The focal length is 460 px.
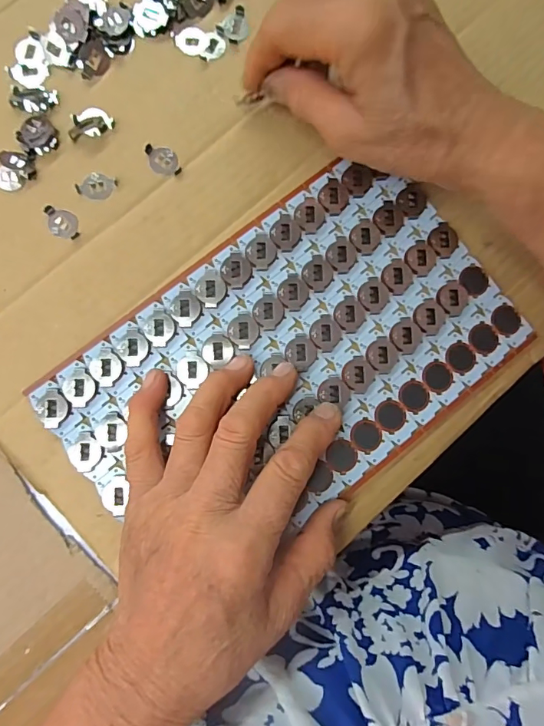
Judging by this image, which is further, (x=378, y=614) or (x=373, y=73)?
(x=378, y=614)

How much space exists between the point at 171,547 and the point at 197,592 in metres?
0.02

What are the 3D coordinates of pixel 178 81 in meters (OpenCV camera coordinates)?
(-0.056, -0.169, 0.280)

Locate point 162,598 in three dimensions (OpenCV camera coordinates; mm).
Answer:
(-49, 106, 209)

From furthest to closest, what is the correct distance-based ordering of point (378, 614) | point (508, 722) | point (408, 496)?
point (408, 496)
point (378, 614)
point (508, 722)

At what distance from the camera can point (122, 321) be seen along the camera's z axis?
0.860 ft

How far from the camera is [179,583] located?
0.670ft

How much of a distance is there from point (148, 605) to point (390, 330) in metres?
0.19

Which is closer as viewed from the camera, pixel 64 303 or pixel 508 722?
pixel 508 722

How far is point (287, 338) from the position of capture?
26.6cm

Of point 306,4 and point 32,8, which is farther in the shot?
point 32,8

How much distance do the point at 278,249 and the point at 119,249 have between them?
9.2 cm

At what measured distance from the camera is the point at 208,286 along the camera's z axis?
0.26 m

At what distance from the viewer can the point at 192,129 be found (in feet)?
0.91

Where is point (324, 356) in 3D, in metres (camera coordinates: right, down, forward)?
(0.030, -0.004, 0.266)

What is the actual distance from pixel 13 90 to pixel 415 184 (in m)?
0.24

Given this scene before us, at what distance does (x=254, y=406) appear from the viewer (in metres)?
0.23

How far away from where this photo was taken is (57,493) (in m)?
0.26

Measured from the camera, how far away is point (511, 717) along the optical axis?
7.86 inches

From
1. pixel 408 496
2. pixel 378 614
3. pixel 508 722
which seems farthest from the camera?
pixel 408 496

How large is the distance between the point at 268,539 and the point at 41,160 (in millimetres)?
245

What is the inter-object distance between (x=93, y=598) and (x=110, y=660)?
0.143 feet

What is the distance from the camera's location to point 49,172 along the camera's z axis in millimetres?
270
